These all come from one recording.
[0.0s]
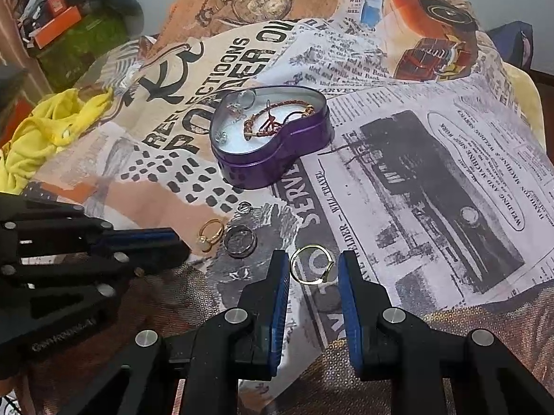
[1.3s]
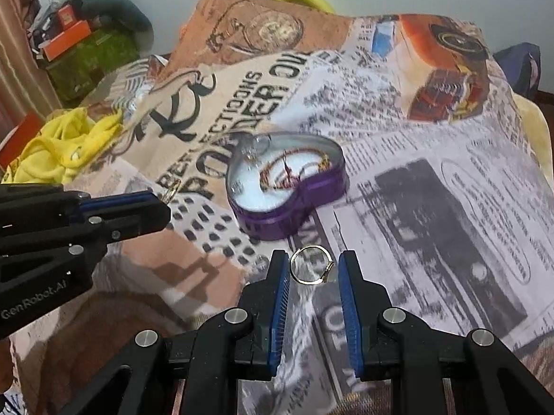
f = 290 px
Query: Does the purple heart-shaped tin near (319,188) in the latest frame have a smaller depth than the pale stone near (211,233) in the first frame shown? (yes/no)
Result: No
